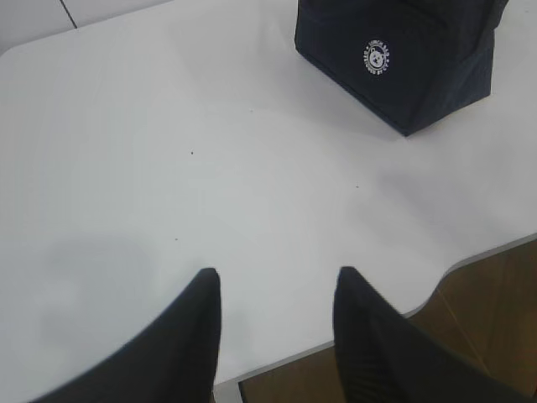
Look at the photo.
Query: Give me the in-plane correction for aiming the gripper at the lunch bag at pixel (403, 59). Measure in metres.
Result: 0.106 m right, then 0.052 m up.
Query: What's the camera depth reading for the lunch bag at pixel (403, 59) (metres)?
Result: Approx. 0.341 m.
